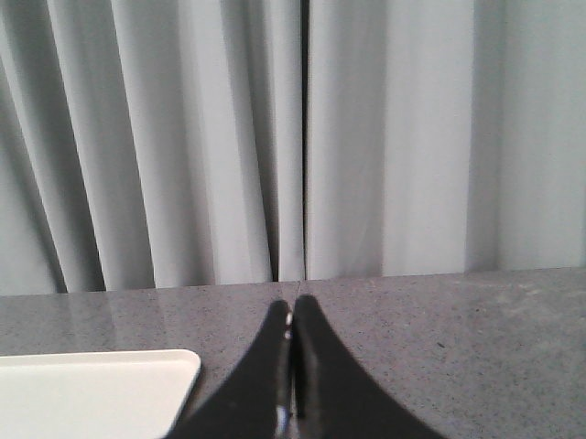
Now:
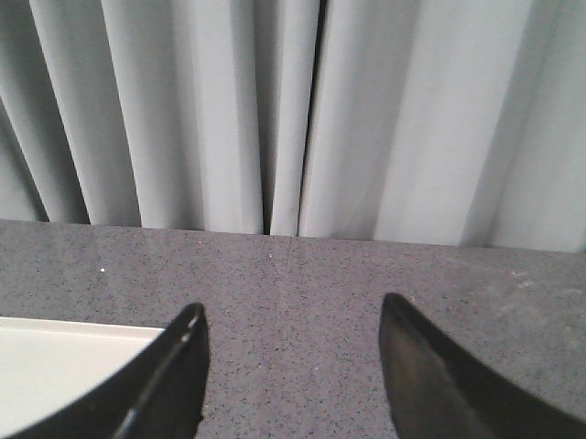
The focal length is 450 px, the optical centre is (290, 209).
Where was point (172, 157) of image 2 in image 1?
[184, 216]
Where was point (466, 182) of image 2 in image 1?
[456, 205]
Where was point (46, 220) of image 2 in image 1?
[63, 293]
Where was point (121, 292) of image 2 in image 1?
[134, 334]
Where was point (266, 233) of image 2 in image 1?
[275, 280]
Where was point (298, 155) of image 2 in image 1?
[297, 196]
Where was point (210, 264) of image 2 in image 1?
[221, 307]
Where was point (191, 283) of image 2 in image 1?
[203, 322]
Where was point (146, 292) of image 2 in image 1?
[159, 331]
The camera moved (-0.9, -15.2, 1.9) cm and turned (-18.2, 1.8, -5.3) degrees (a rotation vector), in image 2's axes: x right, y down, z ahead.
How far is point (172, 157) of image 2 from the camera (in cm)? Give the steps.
Same point in image 1: (184, 216)
Lens distortion: small
Without the rotation = (184, 216) rotated by (18.2, -1.8, 5.3) degrees = (170, 57)
Shift in y = 57 - 157 = -100 px
Pixels from centre = 57 - 209 = -152 px
Depth = (focal length * move down - pixels from centre * move ahead) / shift = (450 * (-15.2) - (-152) * 1.9) / (-100) = (-6840 - (-288.8)) / (-100) = -6551.2 / (-100) = 65.5 cm
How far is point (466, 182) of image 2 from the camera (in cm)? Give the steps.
Same point in image 1: (456, 205)
Lens distortion: small
Without the rotation = (456, 205) rotated by (18.2, -1.8, 5.3) degrees = (454, 74)
Shift in y = 74 - 182 = -108 px
Pixels from centre = 74 - 209 = -135 px
Depth = (focal length * move down - pixels from centre * move ahead) / shift = (450 * (-15.2) - (-135) * 1.9) / (-108) = (-6840 - (-256.5)) / (-108) = -6583.5 / (-108) = 61.0 cm
